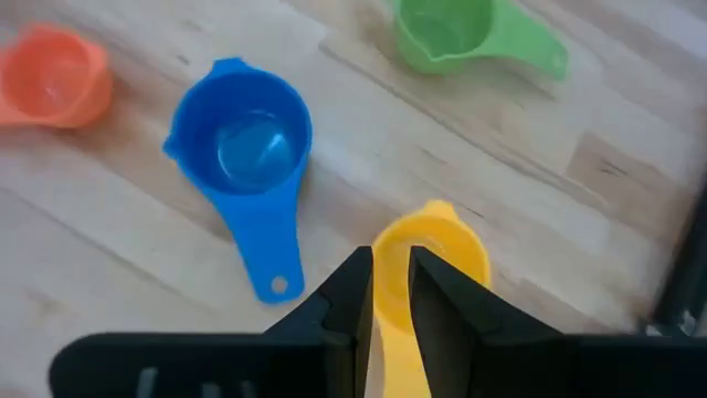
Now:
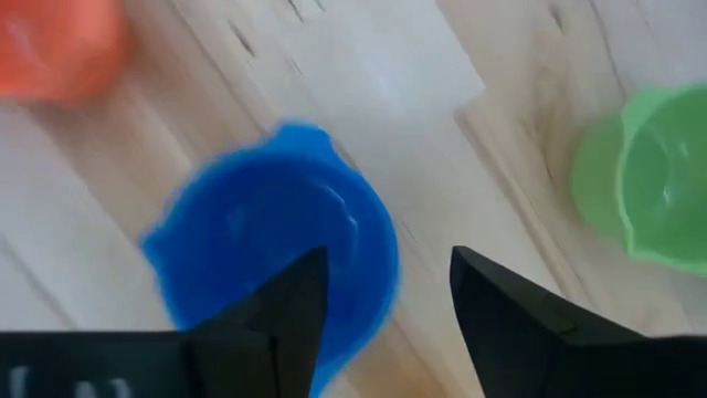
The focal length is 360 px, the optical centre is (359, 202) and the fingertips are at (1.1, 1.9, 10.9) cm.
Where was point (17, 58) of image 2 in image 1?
[55, 105]
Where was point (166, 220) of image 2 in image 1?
[171, 130]
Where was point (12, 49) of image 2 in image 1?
[51, 102]
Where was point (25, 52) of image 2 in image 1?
[59, 102]
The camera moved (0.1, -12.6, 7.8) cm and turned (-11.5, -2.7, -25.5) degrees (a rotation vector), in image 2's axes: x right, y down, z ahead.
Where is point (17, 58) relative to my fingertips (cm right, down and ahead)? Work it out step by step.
Match in image 1: (55, 105)
Lens distortion: small
Corrected for the turn = (55, 105) rotated by (11.5, 2.7, 25.5) degrees = (142, -103)
Disparity in y = -103 - 58 = -161 px
Pixels from centre = -103 - 202 = -305 px
Depth = (focal length × move down - pixels from centre × move ahead) / disparity = (360 × (-12.6) - (-305) × 7.8) / (-161) = (-4536 - (-2379)) / (-161) = -2157 / (-161) = 13.4 cm
Right of the camera ≈ -12.9 cm
Down from the camera ≈ -5.4 cm
Offset = (right, down, depth) - fingertips = (-12.9, -5.4, 13.4) - (1.1, 1.9, 10.9) = (-14.0, -7.3, 2.5) cm
Is that point where the fingertips would close? no
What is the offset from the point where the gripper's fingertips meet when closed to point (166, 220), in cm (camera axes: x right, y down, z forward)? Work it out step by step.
Match in image 1: (171, 130)
Lens distortion: small
Corrected for the turn = (171, 130) rotated by (11.5, 2.7, 25.5) degrees = (245, -22)
Disparity in y = -22 - 220 = -242 px
Pixels from centre = -22 - 202 = -224 px
Depth = (focal length × move down - pixels from centre × move ahead) / disparity = (360 × (-12.6) - (-224) × 7.8) / (-242) = (-4536 - (-1747.2)) / (-242) = -2788.8 / (-242) = 11.5 cm
Right of the camera = (x - centre x) × depth / focal length = (166 - 359) × 11.5 / 360 = -6.2 cm
Down from the camera = (y - centre y) × depth / focal length = (220 - 202) × 11.5 / 360 = 0.6 cm
Offset = (right, down, depth) - fingertips = (-6.2, 0.6, 11.5) - (1.1, 1.9, 10.9) = (-7.3, -1.3, 0.6) cm
Is that point where the fingertips would close? no
